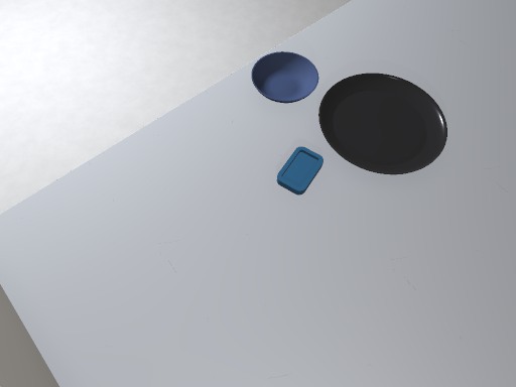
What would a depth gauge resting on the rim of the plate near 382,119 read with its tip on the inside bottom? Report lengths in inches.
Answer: 0.8 inches
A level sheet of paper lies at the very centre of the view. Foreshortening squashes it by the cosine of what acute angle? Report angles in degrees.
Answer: 29 degrees
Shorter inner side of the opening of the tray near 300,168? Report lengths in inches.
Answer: 1.8 inches
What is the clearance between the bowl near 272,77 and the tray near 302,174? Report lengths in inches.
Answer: 4.2 inches
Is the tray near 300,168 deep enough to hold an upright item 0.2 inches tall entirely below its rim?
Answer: yes
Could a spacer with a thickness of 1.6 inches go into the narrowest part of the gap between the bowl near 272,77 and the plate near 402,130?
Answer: no
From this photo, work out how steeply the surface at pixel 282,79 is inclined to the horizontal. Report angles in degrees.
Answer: 1 degree
